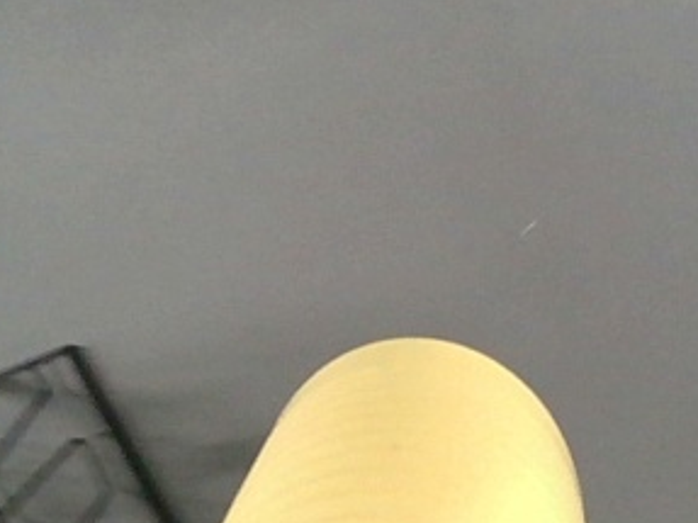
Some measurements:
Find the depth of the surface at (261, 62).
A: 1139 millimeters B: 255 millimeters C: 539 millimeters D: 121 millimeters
C

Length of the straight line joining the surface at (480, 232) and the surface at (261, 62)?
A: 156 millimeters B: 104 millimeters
A

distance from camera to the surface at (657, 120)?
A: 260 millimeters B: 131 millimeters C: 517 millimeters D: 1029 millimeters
C

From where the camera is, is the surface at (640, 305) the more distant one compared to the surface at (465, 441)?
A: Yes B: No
A

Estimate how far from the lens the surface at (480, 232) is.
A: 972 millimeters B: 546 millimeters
B

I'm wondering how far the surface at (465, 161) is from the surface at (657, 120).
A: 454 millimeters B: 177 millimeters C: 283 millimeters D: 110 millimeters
D

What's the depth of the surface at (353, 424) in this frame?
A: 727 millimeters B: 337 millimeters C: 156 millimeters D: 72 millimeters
C

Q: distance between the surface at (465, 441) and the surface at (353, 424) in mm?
19 millimeters

